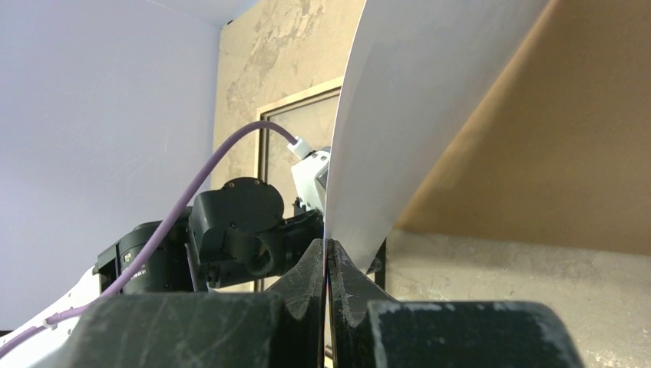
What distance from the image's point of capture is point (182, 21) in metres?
0.862

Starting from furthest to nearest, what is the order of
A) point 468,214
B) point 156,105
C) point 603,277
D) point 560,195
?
point 156,105, point 468,214, point 560,195, point 603,277

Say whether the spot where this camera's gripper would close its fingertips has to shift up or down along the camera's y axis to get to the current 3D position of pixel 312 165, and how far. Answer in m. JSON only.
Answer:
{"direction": "up", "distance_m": 0.050}

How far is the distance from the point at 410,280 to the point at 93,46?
838 millimetres

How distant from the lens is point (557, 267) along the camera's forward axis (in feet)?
0.984

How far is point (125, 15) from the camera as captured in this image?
2.559 ft

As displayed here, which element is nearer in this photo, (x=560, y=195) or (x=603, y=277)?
(x=603, y=277)

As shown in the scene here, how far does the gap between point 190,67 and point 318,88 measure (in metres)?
0.500

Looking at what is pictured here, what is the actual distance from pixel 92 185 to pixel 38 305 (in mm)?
271

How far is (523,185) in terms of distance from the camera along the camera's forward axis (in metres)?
0.323

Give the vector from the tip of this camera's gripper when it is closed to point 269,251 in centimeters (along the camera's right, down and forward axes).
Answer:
(-5.4, 3.0, 15.0)

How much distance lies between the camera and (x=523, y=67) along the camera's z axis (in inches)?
12.79

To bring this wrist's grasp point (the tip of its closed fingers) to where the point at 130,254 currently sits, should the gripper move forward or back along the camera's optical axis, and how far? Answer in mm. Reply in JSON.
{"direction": "forward", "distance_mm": 136}

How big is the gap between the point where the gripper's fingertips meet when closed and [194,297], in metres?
0.116

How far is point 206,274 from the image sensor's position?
29.0 cm

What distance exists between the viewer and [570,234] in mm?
293

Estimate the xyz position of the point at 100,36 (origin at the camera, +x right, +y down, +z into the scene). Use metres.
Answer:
(-0.528, -0.348, 0.750)

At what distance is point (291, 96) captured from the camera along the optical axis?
0.621 meters

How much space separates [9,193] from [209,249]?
67.6 cm

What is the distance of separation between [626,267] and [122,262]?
418 mm

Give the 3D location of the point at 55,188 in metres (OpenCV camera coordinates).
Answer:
(-0.595, 0.000, 0.710)

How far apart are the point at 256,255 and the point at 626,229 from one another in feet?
1.001

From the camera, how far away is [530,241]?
31.8cm

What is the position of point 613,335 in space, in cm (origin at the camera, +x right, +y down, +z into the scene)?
(23.0, 12.0, 26.9)

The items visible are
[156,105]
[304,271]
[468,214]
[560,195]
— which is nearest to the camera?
[304,271]

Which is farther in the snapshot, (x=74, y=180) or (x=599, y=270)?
(x=74, y=180)

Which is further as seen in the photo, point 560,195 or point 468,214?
point 468,214
